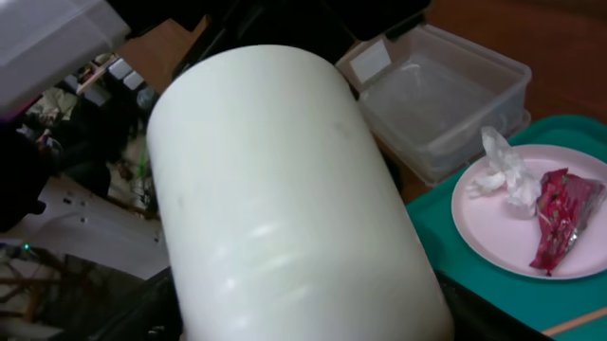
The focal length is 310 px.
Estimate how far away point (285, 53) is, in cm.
8.6
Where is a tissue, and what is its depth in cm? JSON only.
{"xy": [503, 170], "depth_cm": 40.1}
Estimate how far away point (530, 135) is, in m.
0.44
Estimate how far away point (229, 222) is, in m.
0.07
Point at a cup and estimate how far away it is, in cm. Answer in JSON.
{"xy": [285, 198], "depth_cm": 6.5}
